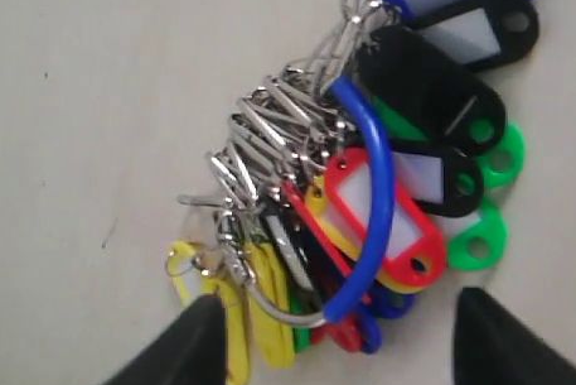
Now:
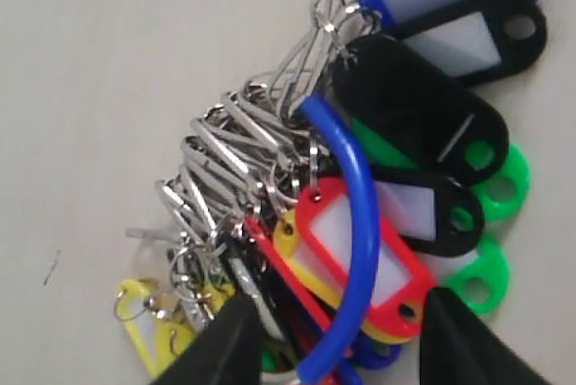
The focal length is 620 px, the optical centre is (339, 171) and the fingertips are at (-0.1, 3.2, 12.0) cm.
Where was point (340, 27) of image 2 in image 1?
[366, 19]
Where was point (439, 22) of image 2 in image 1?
[448, 16]
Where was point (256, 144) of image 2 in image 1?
[292, 121]
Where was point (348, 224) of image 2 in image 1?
[368, 188]
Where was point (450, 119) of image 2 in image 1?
[457, 99]
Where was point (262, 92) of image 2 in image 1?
[298, 76]
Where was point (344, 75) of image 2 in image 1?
[368, 60]
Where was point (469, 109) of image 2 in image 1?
[473, 91]
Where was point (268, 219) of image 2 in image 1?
[301, 186]
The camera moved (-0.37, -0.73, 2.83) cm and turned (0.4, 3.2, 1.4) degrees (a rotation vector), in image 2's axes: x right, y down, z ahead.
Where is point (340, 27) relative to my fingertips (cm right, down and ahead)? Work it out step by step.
In image 1: (366, 19)
Lens distortion: small
With the camera's turn undone = (366, 19) rotated by (-0.4, -3.2, -1.4) degrees = (328, 23)
Disparity in x = 328 - 340 = -12 px
Pixels from centre = 328 - 339 = -11 px
Depth = (focal length × move right - pixels from centre × move ahead) / disparity = (620 × (-0.37) - (-11) × 2.83) / (-12) = (-229.4 - (-31.13)) / (-12) = -198.27 / (-12) = 16.5 cm
Right of the camera = (x - centre x) × depth / focal length = (340 - 339) × 16.5 / 620 = 0.0 cm
Down from the camera = (y - centre y) × depth / focal length = (27 - 171) × 16.5 / 620 = -3.8 cm
Offset = (right, down, depth) - fingertips = (0.0, -3.8, 16.5) - (-0.1, 3.2, 12.0) = (0.1, -7.0, 4.5) cm
Would the fingertips close on that exact spot? no
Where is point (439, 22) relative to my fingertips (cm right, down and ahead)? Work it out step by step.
In image 1: (448, 16)
Lens distortion: small
With the camera's turn undone = (448, 16) rotated by (-0.4, -3.2, -1.4) degrees = (409, 20)
Disparity in x = 409 - 439 = -30 px
Pixels from centre = 409 - 339 = 70 px
Depth = (focal length × move right - pixels from centre × move ahead) / disparity = (620 × (-0.37) - 70 × 2.83) / (-30) = (-229.4 - 198.1) / (-30) = -427.5 / (-30) = 14.2 cm
Right of the camera = (x - centre x) × depth / focal length = (439 - 339) × 14.2 / 620 = 2.3 cm
Down from the camera = (y - centre y) × depth / focal length = (22 - 171) × 14.2 / 620 = -3.4 cm
Offset = (right, down, depth) - fingertips = (2.3, -3.4, 14.2) - (-0.1, 3.2, 12.0) = (2.4, -6.6, 2.2) cm
Would the fingertips close on that exact spot? no
